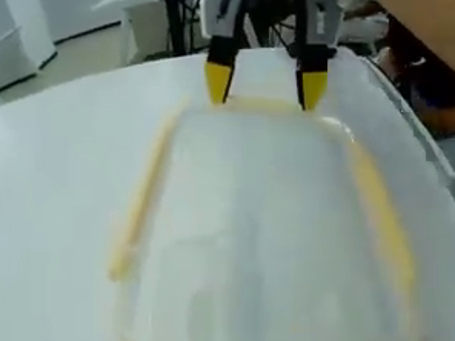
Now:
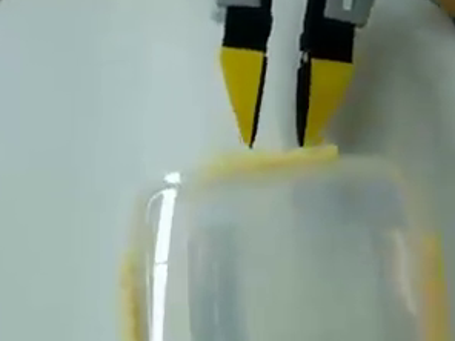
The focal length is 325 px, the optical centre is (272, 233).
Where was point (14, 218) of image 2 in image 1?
[36, 275]
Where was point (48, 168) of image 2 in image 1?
[73, 240]
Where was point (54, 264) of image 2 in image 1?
[67, 317]
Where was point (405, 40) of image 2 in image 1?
[373, 156]
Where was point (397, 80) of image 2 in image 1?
hidden
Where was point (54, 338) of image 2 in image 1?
out of view
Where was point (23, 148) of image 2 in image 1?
[52, 220]
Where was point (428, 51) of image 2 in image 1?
[392, 162]
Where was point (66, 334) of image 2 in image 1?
out of view
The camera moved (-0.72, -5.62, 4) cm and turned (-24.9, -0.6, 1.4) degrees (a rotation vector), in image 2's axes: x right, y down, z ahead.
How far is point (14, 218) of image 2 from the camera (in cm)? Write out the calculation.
Match in image 1: (36, 275)
Lens distortion: too large to triangulate
Estimated depth ≈ 23.0 cm
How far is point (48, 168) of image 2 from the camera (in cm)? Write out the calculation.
Match in image 1: (73, 240)
Lens distortion: too large to triangulate
Estimated depth ≈ 23.9 cm
